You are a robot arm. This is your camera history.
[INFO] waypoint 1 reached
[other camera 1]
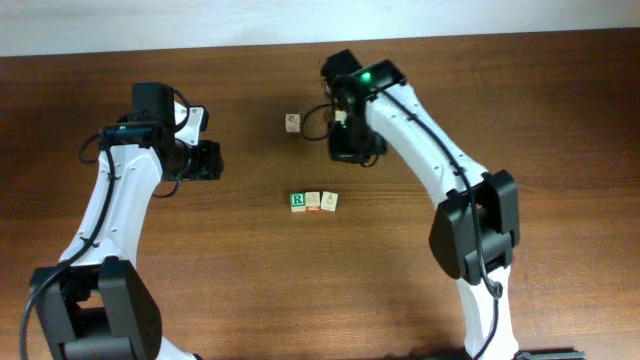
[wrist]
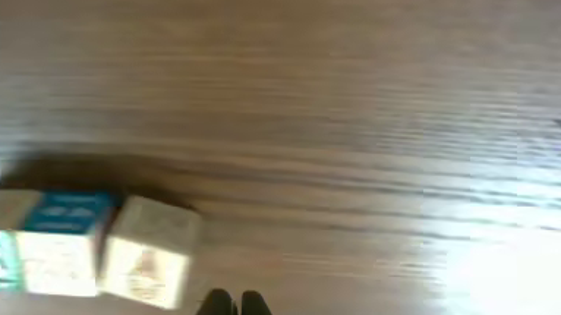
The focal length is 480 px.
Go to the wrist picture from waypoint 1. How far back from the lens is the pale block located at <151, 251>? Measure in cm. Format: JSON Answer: {"estimate_cm": 17.4}
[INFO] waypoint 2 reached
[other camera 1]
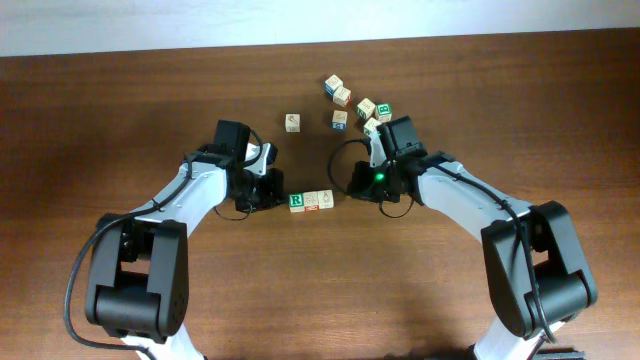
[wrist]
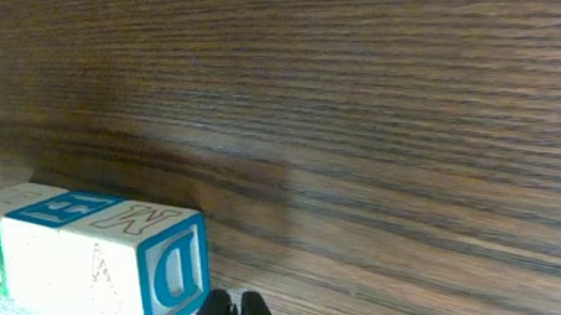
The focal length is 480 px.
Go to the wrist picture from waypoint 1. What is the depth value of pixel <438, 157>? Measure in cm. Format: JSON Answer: {"estimate_cm": 18.9}
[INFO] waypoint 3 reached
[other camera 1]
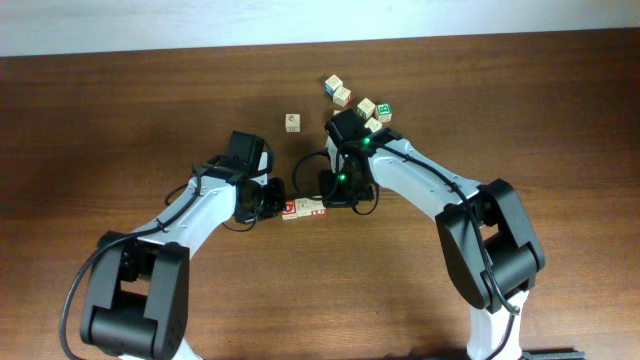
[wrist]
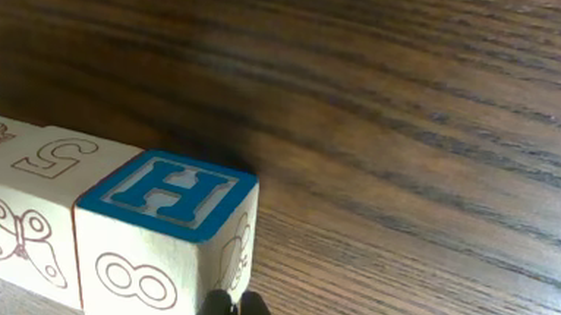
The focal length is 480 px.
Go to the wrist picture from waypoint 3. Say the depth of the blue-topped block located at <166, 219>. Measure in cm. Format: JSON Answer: {"estimate_cm": 9.3}
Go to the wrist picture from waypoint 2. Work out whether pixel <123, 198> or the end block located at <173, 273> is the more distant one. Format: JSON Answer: {"estimate": "pixel <123, 198>"}
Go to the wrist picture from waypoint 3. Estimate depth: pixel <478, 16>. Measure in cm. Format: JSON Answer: {"estimate_cm": 8.5}
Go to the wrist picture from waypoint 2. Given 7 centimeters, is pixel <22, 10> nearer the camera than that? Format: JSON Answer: {"estimate": false}
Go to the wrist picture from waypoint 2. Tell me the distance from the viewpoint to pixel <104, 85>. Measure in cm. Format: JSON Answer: {"estimate_cm": 15.2}
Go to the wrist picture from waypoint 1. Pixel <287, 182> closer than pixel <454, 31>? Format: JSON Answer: {"estimate": false}
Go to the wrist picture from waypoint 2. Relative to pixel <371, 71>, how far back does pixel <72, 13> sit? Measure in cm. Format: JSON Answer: {"estimate_cm": 4.0}
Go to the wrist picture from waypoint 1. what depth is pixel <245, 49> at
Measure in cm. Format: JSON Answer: {"estimate_cm": 17.1}
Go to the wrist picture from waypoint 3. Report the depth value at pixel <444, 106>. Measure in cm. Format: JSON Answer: {"estimate_cm": 9.3}
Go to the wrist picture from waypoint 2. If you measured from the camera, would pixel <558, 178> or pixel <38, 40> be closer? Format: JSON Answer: {"estimate": "pixel <558, 178>"}
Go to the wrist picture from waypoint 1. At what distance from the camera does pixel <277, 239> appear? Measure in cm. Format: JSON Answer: {"estimate_cm": 20.8}
